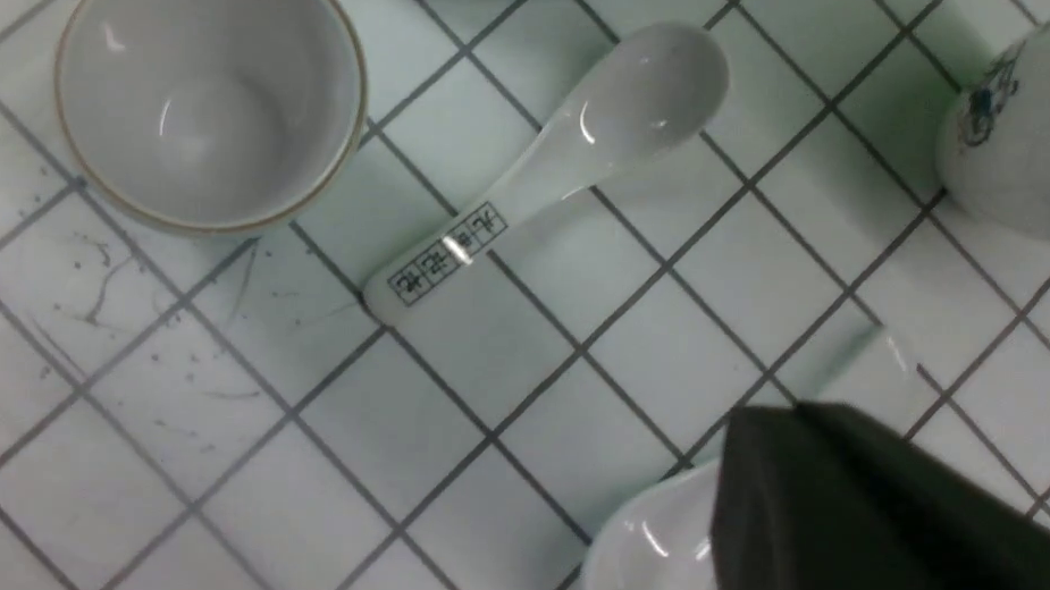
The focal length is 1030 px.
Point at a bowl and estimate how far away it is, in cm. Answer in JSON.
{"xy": [208, 64], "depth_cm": 31.3}
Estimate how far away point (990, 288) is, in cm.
35.9
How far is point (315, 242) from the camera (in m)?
0.325
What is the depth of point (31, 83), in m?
0.318
